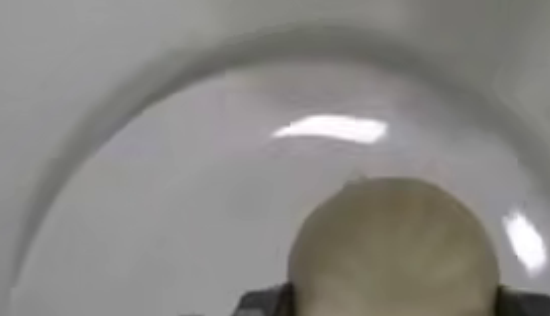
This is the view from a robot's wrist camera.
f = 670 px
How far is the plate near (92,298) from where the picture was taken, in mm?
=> Close to 372 millimeters.
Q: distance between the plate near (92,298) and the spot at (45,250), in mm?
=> Around 37 millimeters, point to point.
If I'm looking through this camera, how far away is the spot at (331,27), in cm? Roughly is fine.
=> The depth is 38 centimeters.
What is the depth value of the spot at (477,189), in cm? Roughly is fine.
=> Roughly 37 centimeters from the viewpoint.
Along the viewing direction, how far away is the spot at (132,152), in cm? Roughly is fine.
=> Depth: 36 centimeters.
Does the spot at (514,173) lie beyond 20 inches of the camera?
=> Nope.
